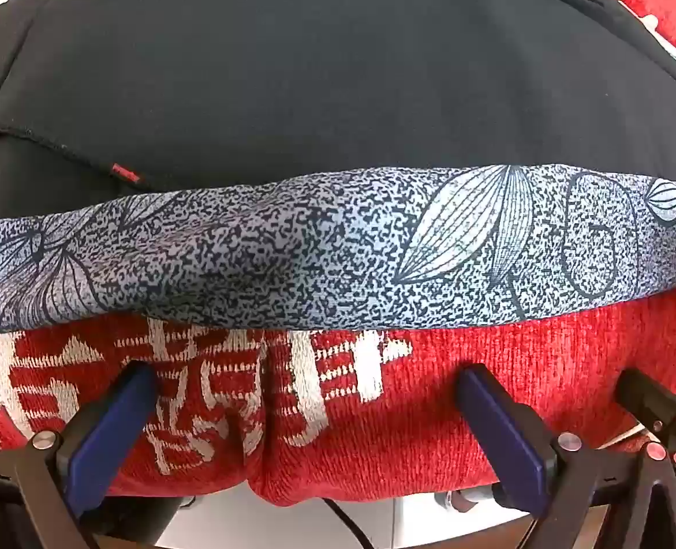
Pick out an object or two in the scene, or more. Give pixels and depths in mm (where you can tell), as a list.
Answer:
- grey leaf-printed band [302,247]
- small red label [127,172]
- pants [302,69]: 115 mm

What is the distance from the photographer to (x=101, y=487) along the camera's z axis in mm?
64

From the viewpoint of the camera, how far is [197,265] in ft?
0.237

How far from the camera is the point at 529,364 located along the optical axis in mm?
110

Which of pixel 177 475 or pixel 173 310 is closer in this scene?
pixel 173 310

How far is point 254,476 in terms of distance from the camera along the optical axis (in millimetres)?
110

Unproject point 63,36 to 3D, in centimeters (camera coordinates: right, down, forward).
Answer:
(-13.5, -12.0, 10.9)

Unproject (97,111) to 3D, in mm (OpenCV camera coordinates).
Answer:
(-93, -64, 105)

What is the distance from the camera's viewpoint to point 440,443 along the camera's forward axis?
0.110 m

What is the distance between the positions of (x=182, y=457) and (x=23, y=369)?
6.7 centimetres

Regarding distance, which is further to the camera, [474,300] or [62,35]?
[62,35]

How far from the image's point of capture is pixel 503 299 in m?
0.087

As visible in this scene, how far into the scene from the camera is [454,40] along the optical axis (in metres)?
0.120

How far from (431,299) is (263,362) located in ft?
0.169

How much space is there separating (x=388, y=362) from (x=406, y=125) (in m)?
0.079

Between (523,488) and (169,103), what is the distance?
0.162 meters

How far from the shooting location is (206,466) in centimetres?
10.5
